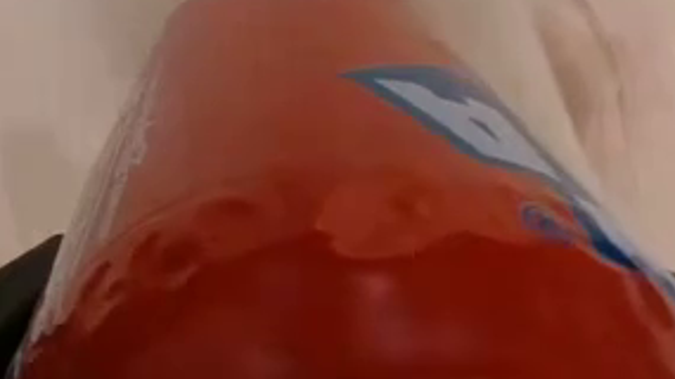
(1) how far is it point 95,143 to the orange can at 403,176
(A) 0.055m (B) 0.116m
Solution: B
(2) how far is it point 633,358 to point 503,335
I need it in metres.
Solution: 0.011m
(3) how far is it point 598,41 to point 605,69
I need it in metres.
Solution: 0.008m
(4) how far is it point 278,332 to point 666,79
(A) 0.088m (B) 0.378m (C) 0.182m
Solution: C
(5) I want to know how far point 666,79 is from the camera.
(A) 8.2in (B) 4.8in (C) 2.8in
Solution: A
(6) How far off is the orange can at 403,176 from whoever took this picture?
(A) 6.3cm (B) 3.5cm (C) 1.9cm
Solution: A
